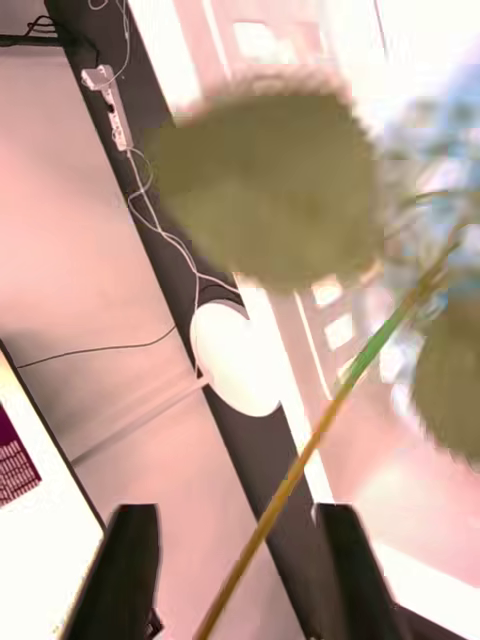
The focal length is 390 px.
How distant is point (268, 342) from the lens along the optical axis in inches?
7.99

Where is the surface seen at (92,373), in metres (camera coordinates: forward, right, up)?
(1.566, -0.581, -0.213)

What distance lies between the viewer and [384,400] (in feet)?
0.78

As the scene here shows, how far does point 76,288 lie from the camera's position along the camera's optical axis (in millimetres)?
1569

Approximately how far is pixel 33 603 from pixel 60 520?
0.20 metres

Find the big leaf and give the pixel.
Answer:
(265,185)

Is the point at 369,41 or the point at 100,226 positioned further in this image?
the point at 100,226

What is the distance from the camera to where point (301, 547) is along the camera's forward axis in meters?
1.95

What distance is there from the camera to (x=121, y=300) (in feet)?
5.52

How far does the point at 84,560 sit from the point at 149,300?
1.02 metres

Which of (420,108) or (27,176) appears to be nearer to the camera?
(420,108)

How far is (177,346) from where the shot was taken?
183.7cm

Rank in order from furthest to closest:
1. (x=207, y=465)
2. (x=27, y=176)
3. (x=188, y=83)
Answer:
(x=207, y=465) > (x=27, y=176) > (x=188, y=83)

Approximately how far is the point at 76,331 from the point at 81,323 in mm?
38

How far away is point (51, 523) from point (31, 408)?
0.35 metres

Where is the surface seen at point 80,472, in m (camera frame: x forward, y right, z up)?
(1.508, -0.608, -0.590)

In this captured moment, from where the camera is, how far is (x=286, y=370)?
0.20m

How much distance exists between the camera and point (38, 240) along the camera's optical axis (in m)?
1.50
